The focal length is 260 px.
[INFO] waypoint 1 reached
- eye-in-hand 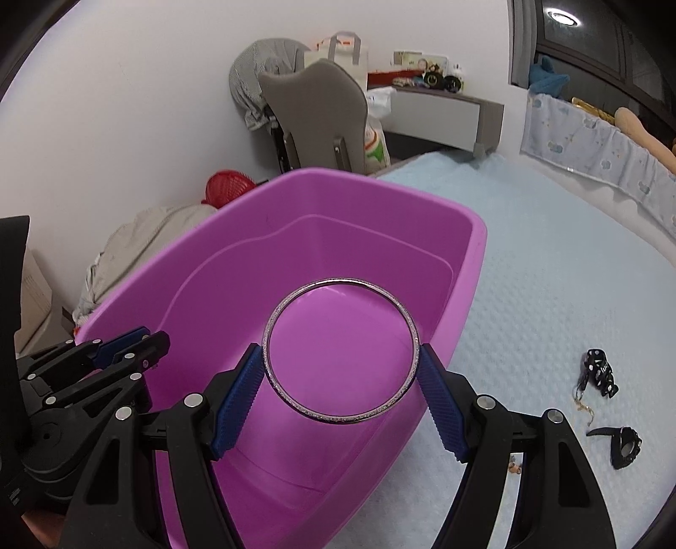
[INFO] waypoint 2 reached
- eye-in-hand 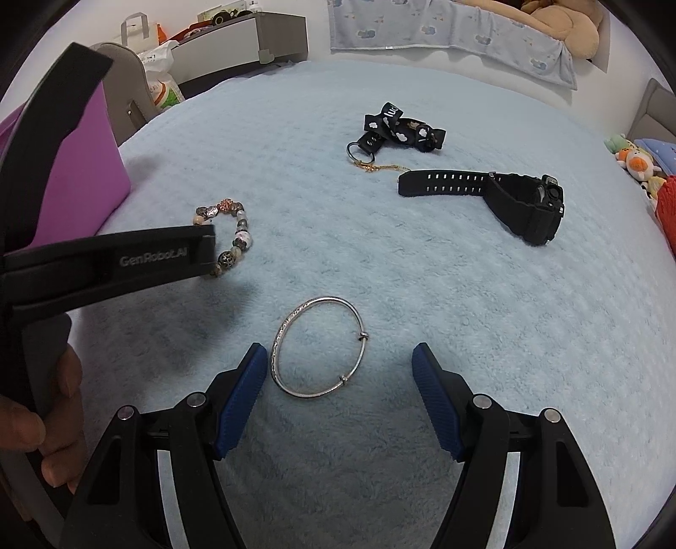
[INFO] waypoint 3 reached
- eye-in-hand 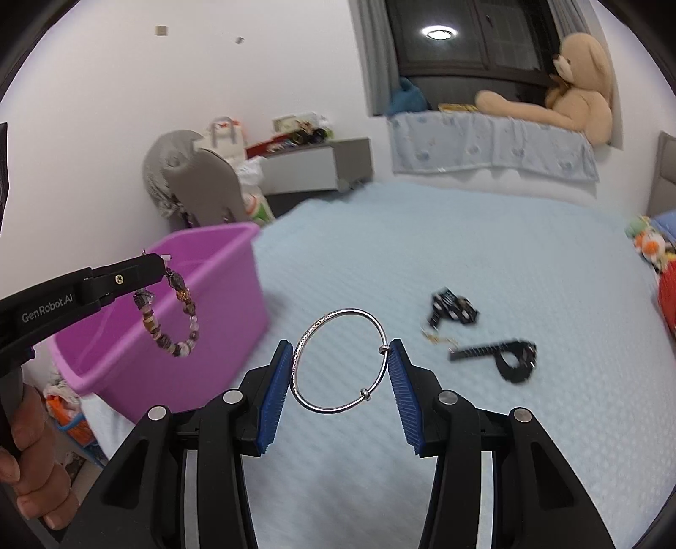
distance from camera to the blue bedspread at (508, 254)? 56.4 cm
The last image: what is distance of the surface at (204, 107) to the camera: 124.8 cm
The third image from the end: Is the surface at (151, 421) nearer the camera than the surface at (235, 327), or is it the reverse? the surface at (151, 421)
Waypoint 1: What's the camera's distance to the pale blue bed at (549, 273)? 41.6 cm
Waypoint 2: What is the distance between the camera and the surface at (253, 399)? 9.2 cm
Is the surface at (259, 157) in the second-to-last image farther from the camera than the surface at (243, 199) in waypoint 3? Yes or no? no
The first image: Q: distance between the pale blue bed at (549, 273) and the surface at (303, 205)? 50.4 cm
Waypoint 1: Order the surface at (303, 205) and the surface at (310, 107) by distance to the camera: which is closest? the surface at (303, 205)
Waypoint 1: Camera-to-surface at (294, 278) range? 38.8 cm
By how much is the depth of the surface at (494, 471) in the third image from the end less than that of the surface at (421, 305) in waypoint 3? 41.5 cm
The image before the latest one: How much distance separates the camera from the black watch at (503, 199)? 15.4 cm
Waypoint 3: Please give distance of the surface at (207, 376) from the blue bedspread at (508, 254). 69.6 cm
